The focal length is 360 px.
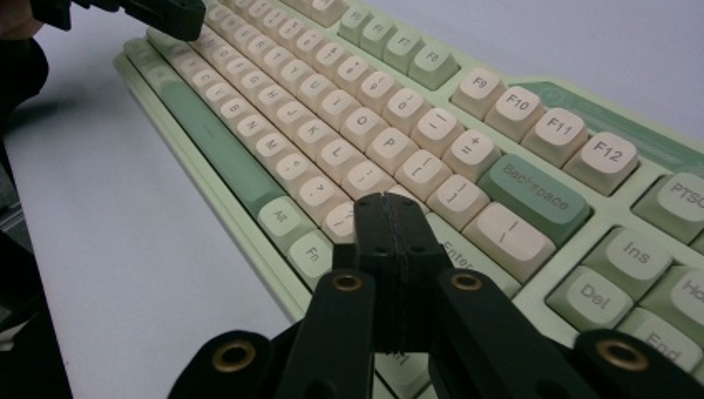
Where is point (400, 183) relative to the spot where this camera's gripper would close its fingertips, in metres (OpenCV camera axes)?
(0.012, -0.015, 0.040)

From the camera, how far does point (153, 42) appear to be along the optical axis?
248 mm

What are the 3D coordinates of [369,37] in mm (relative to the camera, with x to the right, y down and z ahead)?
(10, -87, 191)

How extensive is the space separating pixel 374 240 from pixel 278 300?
91 mm

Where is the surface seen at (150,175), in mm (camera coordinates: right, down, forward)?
(-122, -15, 218)

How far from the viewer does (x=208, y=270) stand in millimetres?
176

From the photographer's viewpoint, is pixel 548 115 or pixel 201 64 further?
pixel 201 64

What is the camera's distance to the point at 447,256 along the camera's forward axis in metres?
0.077

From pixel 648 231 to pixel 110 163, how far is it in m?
0.280

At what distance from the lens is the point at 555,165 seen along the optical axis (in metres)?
0.139

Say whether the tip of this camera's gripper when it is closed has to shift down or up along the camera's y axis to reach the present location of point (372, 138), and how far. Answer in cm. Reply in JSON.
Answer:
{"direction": "up", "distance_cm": 3.6}

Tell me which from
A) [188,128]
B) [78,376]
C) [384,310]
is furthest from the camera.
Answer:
[188,128]

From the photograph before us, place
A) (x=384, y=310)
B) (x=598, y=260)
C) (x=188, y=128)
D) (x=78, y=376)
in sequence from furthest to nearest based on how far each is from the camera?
(x=188, y=128), (x=78, y=376), (x=598, y=260), (x=384, y=310)

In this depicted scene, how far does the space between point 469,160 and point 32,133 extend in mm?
307

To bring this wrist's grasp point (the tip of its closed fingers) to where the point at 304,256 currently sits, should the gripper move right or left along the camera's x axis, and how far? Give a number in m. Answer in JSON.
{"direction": "left", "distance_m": 0.027}

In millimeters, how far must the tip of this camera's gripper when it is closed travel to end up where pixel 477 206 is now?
45

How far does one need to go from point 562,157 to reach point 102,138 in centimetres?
27.5

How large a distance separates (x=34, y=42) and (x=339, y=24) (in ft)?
0.712

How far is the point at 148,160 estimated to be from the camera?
0.225 m

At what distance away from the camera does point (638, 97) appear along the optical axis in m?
0.181

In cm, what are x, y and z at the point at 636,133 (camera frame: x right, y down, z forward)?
(11.1, -2.6, 13.8)

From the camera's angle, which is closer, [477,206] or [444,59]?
[477,206]

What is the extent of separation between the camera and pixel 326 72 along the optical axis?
0.631 ft

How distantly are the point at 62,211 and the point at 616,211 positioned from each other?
0.282m

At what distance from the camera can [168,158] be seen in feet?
0.732

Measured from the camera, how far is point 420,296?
77mm

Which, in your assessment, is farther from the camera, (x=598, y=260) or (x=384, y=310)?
(x=598, y=260)
